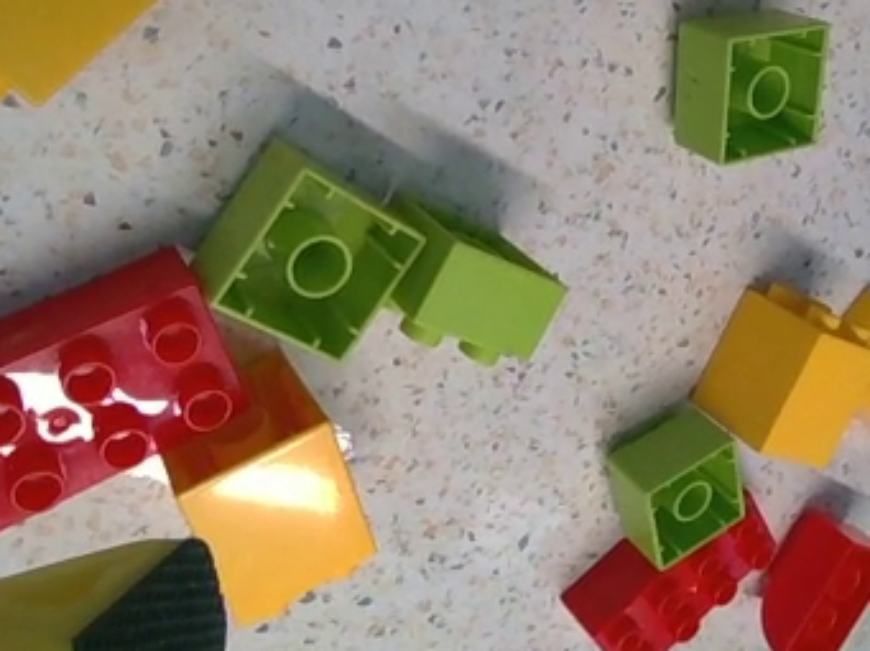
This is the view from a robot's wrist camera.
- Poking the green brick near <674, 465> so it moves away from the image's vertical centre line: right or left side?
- left
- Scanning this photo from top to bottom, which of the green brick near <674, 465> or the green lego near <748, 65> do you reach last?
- the green brick
